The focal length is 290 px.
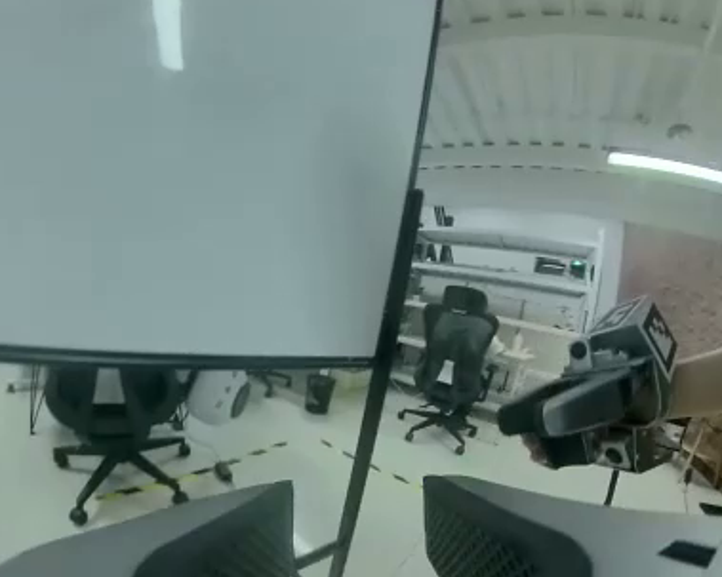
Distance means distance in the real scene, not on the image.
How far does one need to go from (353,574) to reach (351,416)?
146.8 centimetres

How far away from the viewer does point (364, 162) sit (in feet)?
1.460

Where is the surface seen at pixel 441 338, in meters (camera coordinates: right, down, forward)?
(0.556, 0.336, 1.936)

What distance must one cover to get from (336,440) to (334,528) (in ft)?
2.590

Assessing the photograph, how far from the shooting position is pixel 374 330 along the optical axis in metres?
0.491

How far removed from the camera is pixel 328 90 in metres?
0.389

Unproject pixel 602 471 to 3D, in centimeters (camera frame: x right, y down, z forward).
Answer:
(195.3, 138.0, 160.9)

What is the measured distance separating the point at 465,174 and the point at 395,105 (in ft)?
11.646

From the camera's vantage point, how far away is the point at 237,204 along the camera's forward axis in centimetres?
32.5

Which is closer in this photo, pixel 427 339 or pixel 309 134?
pixel 309 134

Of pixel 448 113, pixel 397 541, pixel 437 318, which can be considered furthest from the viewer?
pixel 448 113

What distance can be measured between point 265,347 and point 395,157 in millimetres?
377

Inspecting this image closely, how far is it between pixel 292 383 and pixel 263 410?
26.66 inches

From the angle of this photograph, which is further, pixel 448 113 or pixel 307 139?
pixel 448 113

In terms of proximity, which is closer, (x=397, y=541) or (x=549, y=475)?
(x=397, y=541)

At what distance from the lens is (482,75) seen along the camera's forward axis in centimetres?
205.9

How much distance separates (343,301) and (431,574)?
1.097m

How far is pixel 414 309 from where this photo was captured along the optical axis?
3.545m

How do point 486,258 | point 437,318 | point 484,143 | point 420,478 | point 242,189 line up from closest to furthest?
point 242,189
point 420,478
point 437,318
point 484,143
point 486,258

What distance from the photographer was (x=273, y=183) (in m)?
0.353

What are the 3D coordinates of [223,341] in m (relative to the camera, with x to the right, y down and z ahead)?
(-0.166, 0.062, 0.323)

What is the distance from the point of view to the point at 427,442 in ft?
6.227

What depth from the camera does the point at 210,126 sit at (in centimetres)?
29.4
